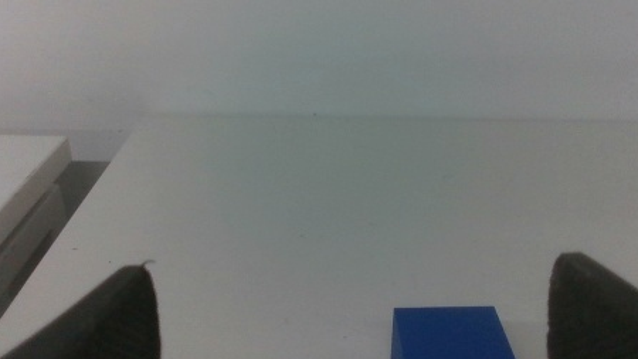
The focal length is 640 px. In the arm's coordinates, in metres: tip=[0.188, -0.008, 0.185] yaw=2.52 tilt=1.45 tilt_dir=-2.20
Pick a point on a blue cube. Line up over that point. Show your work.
Blue cube: pixel (455, 351)
Going straight down, the gripper lands: below the picture
Error right in the picture ≈ 0.060 m
Error up in the picture ≈ 0.123 m
Picture right, in the arm's axes = (cos(yaw), sin(yaw)) = (cos(2.52), sin(2.52)) = (-0.813, 0.582)
Picture up, in the arm's axes = (-sin(yaw), cos(yaw)) = (-0.582, -0.813)
Move = error right × picture right + error up × picture up = 0.060 × (-0.813, 0.582) + 0.123 × (-0.582, -0.813) = (-0.120, -0.065) m
Goal = tip + move = (0.188, -0.008) + (-0.120, -0.065) = (0.068, -0.073) m
Length of the move = √((-0.120)² + (-0.065)²) = 0.136 m
Lined up before moving (within 0.02 m)? 0.136 ≥ 0.02, so no
